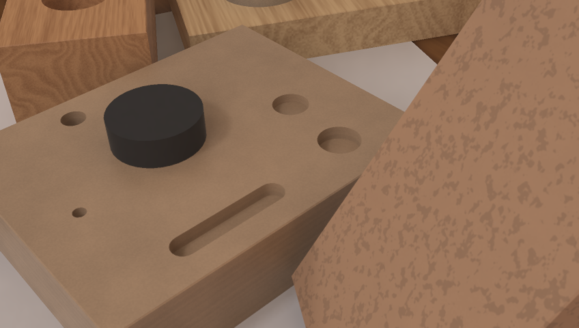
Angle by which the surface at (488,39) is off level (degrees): 61
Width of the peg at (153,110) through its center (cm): 4.1
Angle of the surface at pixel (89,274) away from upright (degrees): 90
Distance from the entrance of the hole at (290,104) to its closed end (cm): 0.5
